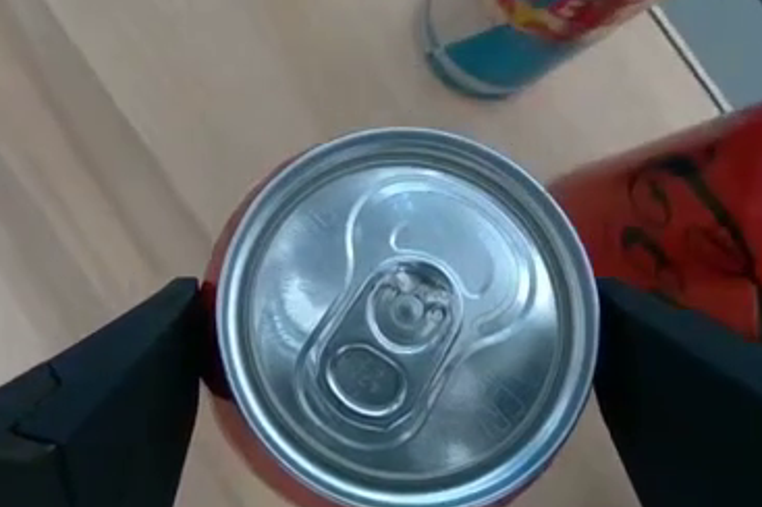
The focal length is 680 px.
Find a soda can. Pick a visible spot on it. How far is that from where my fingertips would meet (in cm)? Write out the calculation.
Where the fingertips would meet: pixel (403, 304), depth ≈ 10.9 cm
Soda can: pixel (397, 289), depth ≈ 9.8 cm
Forward = object depth − fingertip depth = 9.8 − 10.9 = -1.1 cm
Right of the fingertips ≈ -0.2 cm
Down from the fingertips ≈ -0.4 cm
Distance = √(forward² + right² + down²) = √((-1.1)² + (-0.2)² + (-0.4)²) = 1.2 cm
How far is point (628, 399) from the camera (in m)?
0.092
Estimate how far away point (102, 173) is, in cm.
26.8
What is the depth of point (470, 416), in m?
0.094
